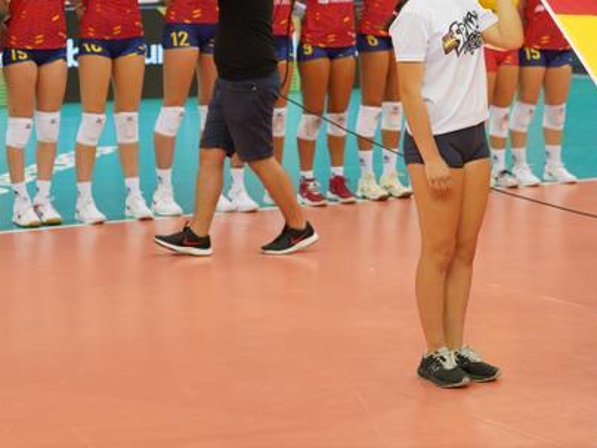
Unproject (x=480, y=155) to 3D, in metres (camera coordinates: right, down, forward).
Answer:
(0.78, -0.29, 6.76)

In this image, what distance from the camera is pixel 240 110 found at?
9405mm

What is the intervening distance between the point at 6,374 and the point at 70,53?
39.2 ft

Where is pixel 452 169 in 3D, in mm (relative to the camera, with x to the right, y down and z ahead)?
(656, -233, 6719)

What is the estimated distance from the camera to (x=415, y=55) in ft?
21.5

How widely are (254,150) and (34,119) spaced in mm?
2235

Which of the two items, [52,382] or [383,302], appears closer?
[52,382]

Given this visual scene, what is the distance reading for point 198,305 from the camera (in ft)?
27.9

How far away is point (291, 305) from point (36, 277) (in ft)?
5.42

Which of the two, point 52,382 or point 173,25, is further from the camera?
point 173,25

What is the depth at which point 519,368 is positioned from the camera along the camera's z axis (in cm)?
726

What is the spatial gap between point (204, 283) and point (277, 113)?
3017 mm

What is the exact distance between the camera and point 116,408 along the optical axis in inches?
260

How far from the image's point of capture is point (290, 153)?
48.1 ft

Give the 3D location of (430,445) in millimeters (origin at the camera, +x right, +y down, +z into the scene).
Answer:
(507, 848, 6141)

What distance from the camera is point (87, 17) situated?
1074 cm

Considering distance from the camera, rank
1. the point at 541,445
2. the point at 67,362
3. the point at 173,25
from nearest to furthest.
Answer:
the point at 541,445
the point at 67,362
the point at 173,25

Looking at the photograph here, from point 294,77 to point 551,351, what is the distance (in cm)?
742

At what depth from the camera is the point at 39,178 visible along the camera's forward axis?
11001 millimetres

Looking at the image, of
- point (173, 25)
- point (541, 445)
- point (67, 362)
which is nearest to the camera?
point (541, 445)

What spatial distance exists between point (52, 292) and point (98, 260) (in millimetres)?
892

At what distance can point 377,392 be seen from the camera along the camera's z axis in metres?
6.85
